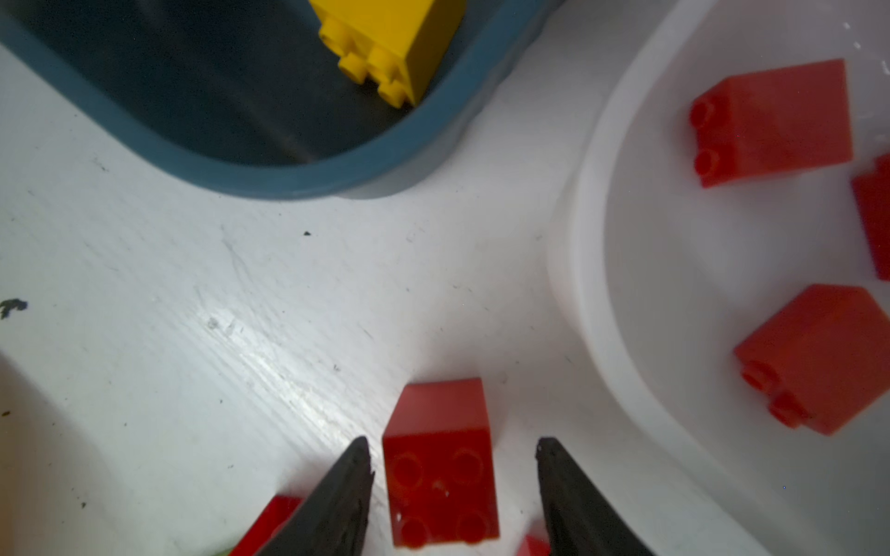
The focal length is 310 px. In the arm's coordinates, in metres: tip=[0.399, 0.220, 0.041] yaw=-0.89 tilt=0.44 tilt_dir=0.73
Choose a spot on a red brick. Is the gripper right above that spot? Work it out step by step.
Red brick: pixel (441, 482)
Where the gripper would land: (447, 454)
Error right in the image ≈ -0.001 m
Error up in the image ≈ -0.003 m
Image right, in the arm's axes = (cos(yaw), sin(yaw)) = (cos(-0.89), sin(-0.89)) = (0.629, -0.777)
Image up, in the arm's axes = (-sin(yaw), cos(yaw)) = (0.777, 0.629)
Move = error right · image right + error up · image up = -0.001 · (0.629, -0.777) + (-0.003) · (0.777, 0.629) = (-0.003, -0.001) m
Target = tip + move = (0.399, 0.220) + (-0.003, -0.001) = (0.396, 0.219) m
Length of the move = √((-0.003)² + (-0.001)²) = 0.003 m
Lined up (within 0.02 m)? 0.003 < 0.02, so yes
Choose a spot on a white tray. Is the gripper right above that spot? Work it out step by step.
White tray: pixel (585, 288)
Where the gripper would land: (447, 454)
Error right in the image ≈ 0.029 m
Error up in the image ≈ 0.050 m
Image right, in the arm's axes = (cos(yaw), sin(yaw)) = (cos(-0.89), sin(-0.89)) = (0.629, -0.777)
Image up, in the arm's axes = (-sin(yaw), cos(yaw)) = (0.777, 0.629)
Move = error right · image right + error up · image up = 0.029 · (0.629, -0.777) + 0.050 · (0.777, 0.629) = (0.057, 0.009) m
Target = tip + move = (0.399, 0.220) + (0.057, 0.009) = (0.456, 0.229) m
Length of the move = √(0.057² + 0.009²) = 0.058 m
Lined up (within 0.02 m)? 0.058 ≥ 0.02, so no
